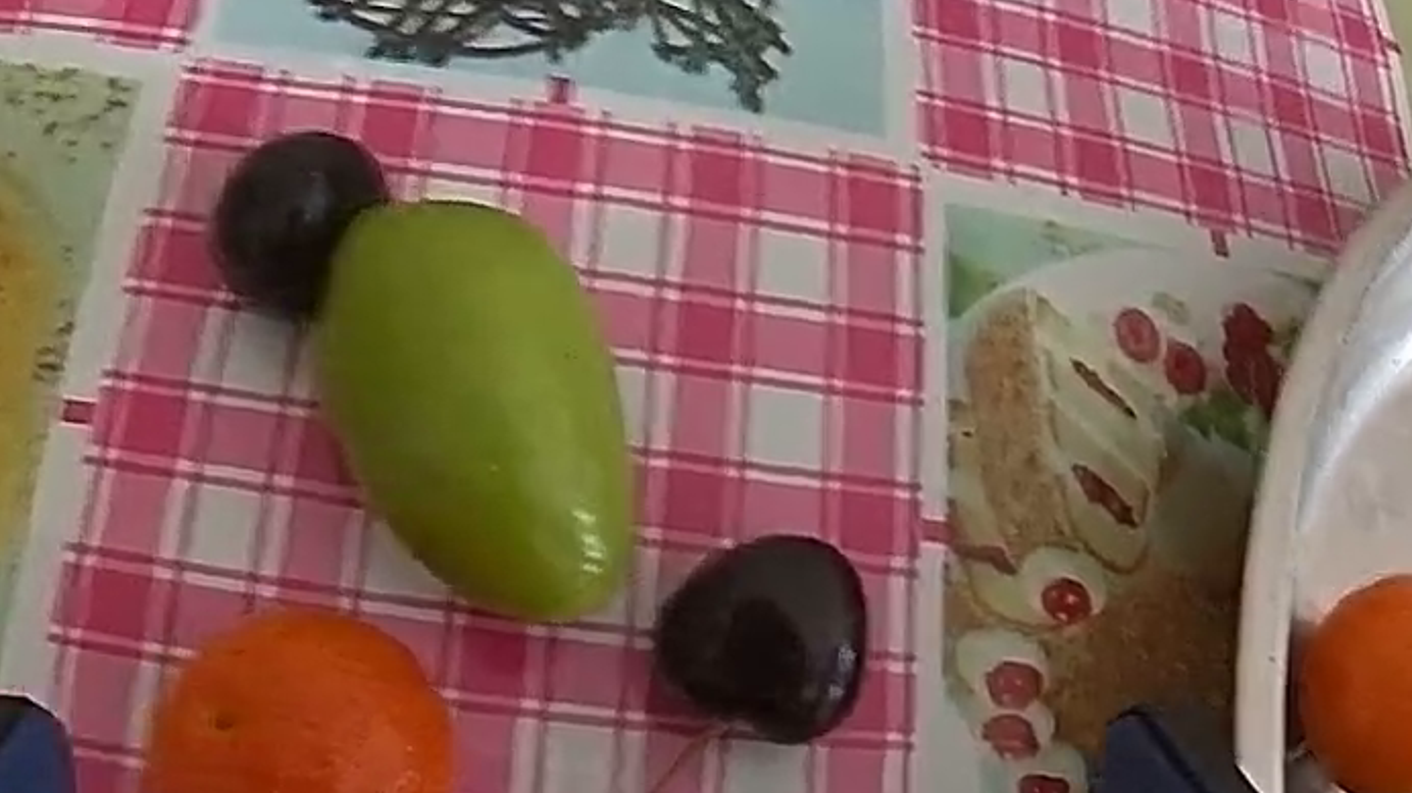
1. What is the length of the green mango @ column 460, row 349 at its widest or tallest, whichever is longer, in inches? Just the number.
2.1
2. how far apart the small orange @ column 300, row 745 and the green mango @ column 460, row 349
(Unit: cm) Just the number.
4.9
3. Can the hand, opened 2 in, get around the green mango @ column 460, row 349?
yes
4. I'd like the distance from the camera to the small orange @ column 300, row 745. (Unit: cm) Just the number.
13.1
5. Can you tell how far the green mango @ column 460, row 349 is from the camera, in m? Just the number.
0.146
